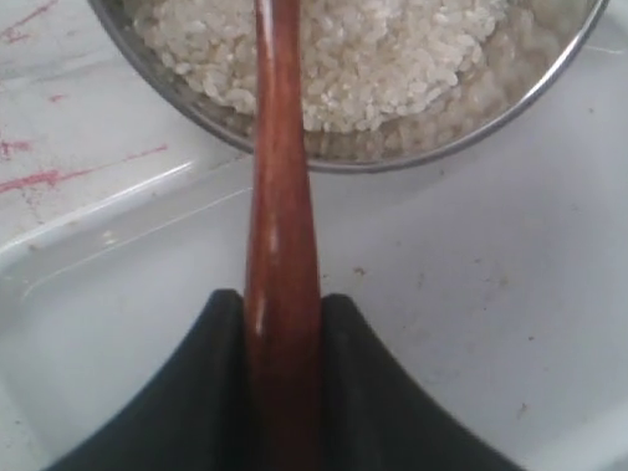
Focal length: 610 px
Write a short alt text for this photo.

A gripper holds a reddish-brown wooden-looking utensil over a metal bowl of white grains.

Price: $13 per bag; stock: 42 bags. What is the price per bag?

$13

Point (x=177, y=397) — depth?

about 8.4 centimeters

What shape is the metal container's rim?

Round, curved

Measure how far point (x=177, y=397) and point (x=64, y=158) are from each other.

about 12.8 centimeters

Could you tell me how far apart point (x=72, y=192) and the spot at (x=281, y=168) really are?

about 11.4 centimeters

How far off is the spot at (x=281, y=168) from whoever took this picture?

about 10.1 centimeters

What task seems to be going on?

The gripper seems to be using a held utensil to scoop or stir rice.

